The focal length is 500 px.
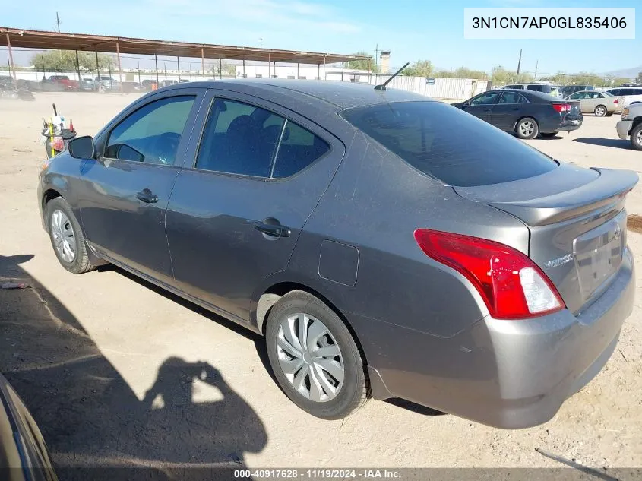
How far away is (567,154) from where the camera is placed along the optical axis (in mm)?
12891

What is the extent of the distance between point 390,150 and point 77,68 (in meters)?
37.4

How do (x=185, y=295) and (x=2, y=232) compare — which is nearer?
(x=185, y=295)

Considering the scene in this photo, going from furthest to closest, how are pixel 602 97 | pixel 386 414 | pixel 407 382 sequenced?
pixel 602 97
pixel 386 414
pixel 407 382

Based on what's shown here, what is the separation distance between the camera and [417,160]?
246 centimetres

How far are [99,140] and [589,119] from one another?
2710cm

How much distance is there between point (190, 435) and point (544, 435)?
187cm

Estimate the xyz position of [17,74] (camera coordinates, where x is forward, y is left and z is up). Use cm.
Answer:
(3934, 2366, 1293)

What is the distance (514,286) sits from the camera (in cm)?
198

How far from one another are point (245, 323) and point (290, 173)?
39.0 inches

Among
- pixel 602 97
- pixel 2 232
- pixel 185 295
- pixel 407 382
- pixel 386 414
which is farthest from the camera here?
pixel 602 97

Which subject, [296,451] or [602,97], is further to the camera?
[602,97]

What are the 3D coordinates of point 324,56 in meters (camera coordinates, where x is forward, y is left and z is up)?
(37.34, -0.28, 13.62)

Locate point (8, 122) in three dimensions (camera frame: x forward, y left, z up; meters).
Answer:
(17.45, 10.81, 4.08)

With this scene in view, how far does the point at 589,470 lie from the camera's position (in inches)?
95.3

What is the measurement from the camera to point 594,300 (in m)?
2.32

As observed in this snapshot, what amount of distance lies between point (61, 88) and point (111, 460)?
34.4m

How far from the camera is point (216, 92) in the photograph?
10.7 feet

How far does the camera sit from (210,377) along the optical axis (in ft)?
10.3

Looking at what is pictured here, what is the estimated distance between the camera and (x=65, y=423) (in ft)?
8.86

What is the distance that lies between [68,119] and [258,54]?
824 inches

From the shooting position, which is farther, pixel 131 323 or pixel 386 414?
pixel 131 323

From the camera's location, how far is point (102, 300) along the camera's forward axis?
4164mm
